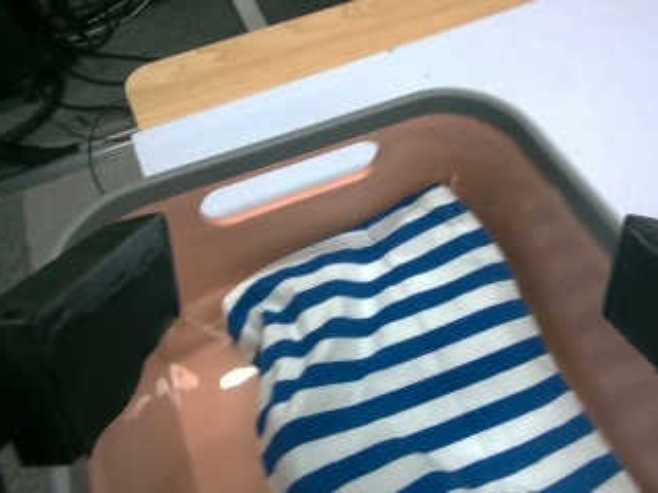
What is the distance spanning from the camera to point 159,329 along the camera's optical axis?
8.1 centimetres

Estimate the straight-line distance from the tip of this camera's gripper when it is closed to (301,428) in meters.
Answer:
0.095

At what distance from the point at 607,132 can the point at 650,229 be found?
0.266 metres

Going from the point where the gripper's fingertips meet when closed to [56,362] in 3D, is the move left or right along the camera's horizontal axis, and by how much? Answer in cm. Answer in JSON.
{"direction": "left", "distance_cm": 5.1}

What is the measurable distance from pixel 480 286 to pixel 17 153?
129.3cm

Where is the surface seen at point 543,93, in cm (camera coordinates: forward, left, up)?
(31.3, -15.6, 11.1)

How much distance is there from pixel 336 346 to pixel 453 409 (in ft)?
0.183

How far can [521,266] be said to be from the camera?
0.696ft

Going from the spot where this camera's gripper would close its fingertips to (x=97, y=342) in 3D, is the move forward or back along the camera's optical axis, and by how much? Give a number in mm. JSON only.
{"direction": "back", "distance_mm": 46}

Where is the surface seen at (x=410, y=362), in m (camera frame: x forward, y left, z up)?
(0.192, -0.036, -0.051)

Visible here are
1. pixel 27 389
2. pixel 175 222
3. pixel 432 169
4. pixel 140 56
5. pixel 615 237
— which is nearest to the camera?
pixel 27 389

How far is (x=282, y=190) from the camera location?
0.277 m

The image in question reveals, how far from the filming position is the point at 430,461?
0.550 feet

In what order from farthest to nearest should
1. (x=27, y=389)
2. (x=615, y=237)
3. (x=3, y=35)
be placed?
(x=3, y=35) → (x=615, y=237) → (x=27, y=389)

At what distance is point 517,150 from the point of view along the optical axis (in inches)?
7.29

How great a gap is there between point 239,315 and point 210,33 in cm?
148.9

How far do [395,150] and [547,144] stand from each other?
0.068m

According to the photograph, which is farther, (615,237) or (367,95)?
(367,95)

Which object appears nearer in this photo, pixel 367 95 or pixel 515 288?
pixel 515 288

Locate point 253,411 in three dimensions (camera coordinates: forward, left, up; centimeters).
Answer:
(21.7, 3.6, -8.0)

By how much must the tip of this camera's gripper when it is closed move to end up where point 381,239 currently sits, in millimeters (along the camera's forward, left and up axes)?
(117, -9, 6)

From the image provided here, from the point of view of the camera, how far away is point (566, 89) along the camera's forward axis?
31.4 centimetres

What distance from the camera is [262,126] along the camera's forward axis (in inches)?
12.16

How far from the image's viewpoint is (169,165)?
29.6cm

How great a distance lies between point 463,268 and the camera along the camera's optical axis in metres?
0.208

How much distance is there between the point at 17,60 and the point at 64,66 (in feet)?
0.533

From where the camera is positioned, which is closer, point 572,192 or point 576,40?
point 572,192
